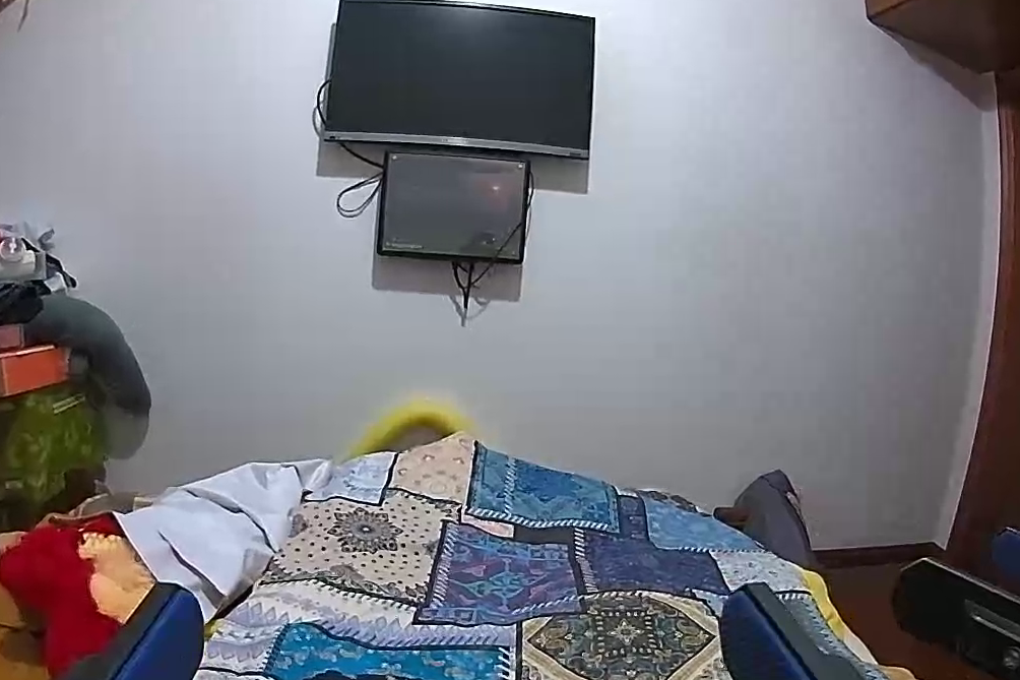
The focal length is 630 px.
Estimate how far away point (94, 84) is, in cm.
156.7
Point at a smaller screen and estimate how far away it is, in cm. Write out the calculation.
Pixel: (456, 205)
Edges: (377, 207), (527, 217)
Apparent span = sqrt((527 - 377)^2 + (217 - 207)^2) = 150 px
Physical span: about 41.6 cm
Distance = focal length * physical span / apparent span = 630 * 41.6 / 150 = 174.7 cm
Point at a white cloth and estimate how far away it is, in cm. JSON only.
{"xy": [228, 520], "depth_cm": 88.4}
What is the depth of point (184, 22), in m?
1.550
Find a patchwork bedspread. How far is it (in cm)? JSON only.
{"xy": [563, 571], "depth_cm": 84.1}
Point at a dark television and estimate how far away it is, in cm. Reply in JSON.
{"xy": [461, 73], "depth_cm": 157.9}
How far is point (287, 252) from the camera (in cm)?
173.1
